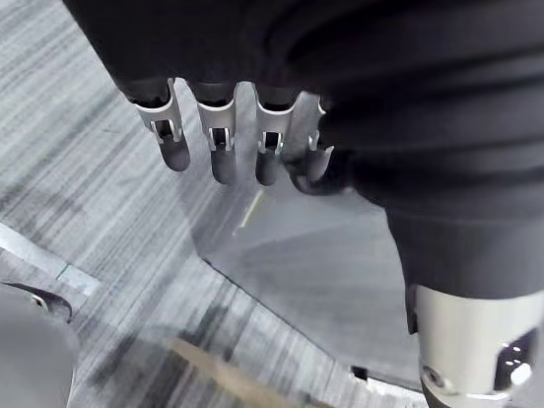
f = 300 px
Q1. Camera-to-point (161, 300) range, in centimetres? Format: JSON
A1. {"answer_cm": 61.7}

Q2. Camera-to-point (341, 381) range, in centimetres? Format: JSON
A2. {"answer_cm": 79.3}

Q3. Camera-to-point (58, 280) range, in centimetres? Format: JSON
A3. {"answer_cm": 54.2}

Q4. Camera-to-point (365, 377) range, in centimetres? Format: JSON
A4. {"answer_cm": 83.4}

